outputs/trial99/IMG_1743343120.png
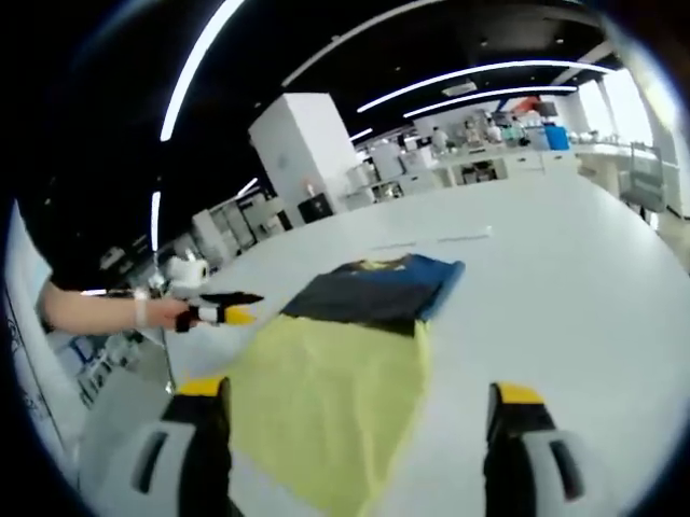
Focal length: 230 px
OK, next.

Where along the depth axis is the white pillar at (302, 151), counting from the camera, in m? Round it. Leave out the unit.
2.6
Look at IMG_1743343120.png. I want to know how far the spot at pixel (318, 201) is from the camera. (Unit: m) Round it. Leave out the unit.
2.8
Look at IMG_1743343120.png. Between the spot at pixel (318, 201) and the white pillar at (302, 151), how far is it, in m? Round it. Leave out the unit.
0.8
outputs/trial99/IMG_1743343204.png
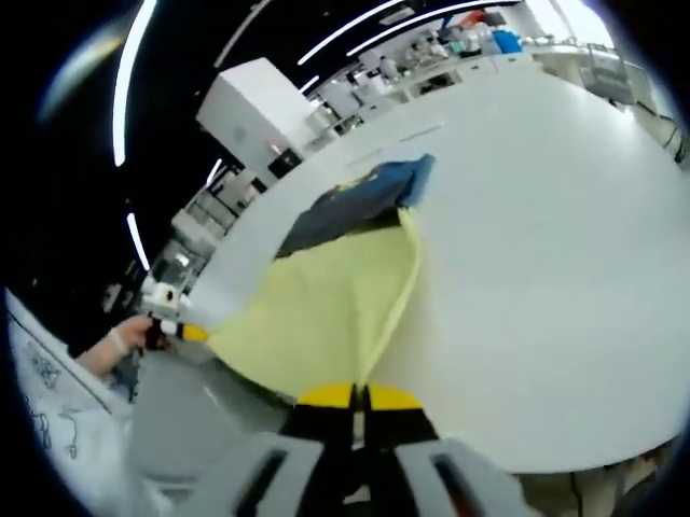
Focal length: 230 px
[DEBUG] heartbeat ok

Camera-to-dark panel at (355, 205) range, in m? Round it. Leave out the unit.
0.4
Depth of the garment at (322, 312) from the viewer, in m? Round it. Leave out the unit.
0.2
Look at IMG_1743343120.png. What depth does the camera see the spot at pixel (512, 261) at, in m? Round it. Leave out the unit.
0.3
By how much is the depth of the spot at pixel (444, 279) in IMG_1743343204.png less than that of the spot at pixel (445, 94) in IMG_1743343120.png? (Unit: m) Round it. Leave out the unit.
4.1
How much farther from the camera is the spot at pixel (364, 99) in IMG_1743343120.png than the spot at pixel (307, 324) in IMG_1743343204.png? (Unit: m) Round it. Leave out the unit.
3.6
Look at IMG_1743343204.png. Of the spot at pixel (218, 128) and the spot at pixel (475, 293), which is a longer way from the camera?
spot at pixel (218, 128)
